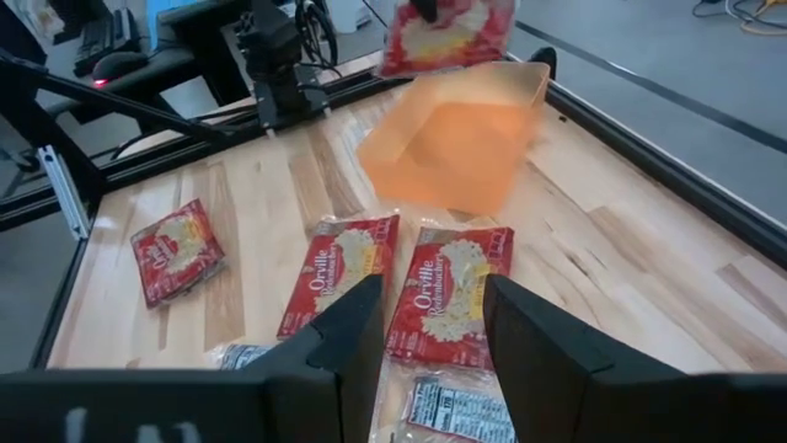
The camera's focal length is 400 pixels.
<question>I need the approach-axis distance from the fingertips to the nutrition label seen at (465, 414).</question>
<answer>~148 mm</answer>
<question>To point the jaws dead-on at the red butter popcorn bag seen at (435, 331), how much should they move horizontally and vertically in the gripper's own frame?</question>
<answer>21 mm to the right, 160 mm down</answer>
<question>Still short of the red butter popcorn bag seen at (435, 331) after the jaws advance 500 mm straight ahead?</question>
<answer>no</answer>
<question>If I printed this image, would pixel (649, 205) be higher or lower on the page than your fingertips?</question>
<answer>higher</answer>
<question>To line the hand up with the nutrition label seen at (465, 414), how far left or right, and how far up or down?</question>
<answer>40 mm to the right, 195 mm down</answer>
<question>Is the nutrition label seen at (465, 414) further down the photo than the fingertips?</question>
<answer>yes</answer>
